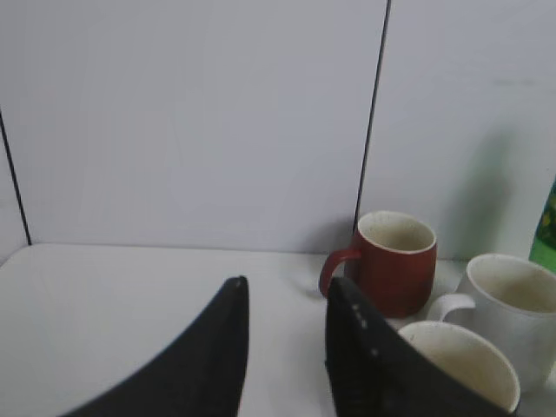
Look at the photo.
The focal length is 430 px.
### Slicing the image top to bottom at a point between the handle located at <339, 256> and the bottle located at <543, 249>, would the handle be in the right or left half?
Left.

### Which direction in the picture, left or right, would the bottle located at <543, 249> travel if it were pushed directly toward the gripper?
Left.

### In the camera image, which side of the handle, left or right, is the one nearer the gripper?
Left.

